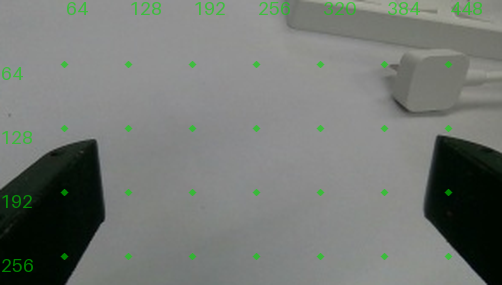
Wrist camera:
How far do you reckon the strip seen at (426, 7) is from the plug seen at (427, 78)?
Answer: ~9.1 centimetres
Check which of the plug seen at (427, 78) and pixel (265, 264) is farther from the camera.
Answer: The plug seen at (427, 78)
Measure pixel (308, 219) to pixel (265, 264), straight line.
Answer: ~3.1 centimetres
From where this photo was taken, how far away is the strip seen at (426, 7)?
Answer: ~28.4 centimetres
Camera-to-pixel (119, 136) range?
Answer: ~18.6 centimetres
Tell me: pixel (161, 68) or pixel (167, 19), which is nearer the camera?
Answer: Pixel (161, 68)
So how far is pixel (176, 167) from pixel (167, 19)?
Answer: ~13.2 centimetres
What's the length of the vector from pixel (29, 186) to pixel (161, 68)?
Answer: ~16.6 centimetres
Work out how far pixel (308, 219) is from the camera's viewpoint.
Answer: ~17.4 centimetres
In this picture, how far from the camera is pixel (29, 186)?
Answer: ~6.9 centimetres
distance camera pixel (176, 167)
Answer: ~18.0 centimetres
